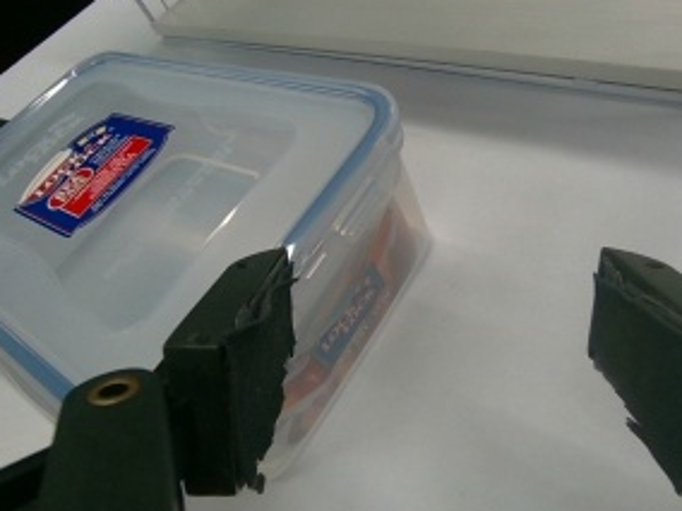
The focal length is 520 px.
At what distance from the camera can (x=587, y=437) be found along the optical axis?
0.477ft

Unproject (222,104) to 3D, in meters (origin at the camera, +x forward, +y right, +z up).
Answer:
(0.193, -0.042, 0.054)

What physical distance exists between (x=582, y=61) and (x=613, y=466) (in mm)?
161

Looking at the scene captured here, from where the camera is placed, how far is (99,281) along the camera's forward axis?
16.3cm

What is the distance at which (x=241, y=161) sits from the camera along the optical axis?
17.0cm

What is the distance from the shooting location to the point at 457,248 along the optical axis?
201 millimetres

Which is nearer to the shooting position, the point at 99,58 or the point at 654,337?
the point at 654,337

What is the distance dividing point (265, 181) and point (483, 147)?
109 millimetres

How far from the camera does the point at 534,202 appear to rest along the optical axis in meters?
0.198

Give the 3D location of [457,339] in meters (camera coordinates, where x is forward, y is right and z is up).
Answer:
(0.180, 0.041, -0.030)

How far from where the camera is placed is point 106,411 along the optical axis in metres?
0.066

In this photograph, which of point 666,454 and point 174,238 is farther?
point 174,238

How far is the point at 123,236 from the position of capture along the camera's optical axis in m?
0.171

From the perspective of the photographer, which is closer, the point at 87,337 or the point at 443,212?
the point at 87,337

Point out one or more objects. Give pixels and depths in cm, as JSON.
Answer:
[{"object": "box", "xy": [164, 221], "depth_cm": 16.7}]

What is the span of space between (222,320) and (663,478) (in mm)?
128

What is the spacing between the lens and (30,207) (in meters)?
0.199

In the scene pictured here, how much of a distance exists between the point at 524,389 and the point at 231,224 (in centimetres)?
10.4
